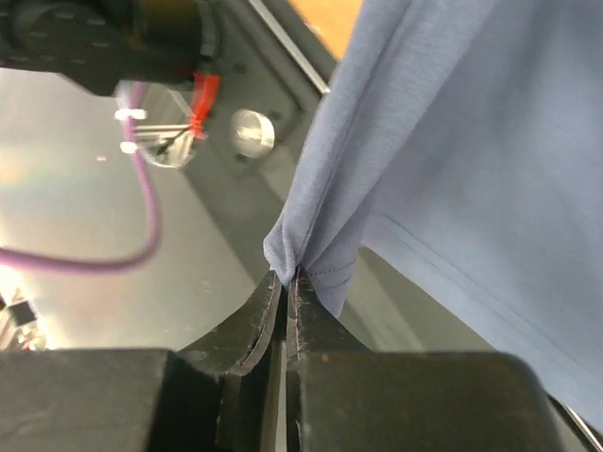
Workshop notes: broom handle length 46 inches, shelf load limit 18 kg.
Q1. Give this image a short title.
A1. Gripper pinching a fabric

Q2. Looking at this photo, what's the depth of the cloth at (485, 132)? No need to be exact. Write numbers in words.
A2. seven inches

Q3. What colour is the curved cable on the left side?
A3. The cable is purple.

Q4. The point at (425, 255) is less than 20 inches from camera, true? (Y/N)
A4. Y

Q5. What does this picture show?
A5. A dark two-fingered gripper is pinching a piece of cloth above a grey surface, with blurry equipment and a cable off to the left.

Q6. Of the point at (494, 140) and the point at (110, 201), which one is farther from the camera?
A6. the point at (110, 201)

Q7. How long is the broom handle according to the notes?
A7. 46 inches

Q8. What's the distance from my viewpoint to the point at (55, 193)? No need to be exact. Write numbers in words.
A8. eighteen inches

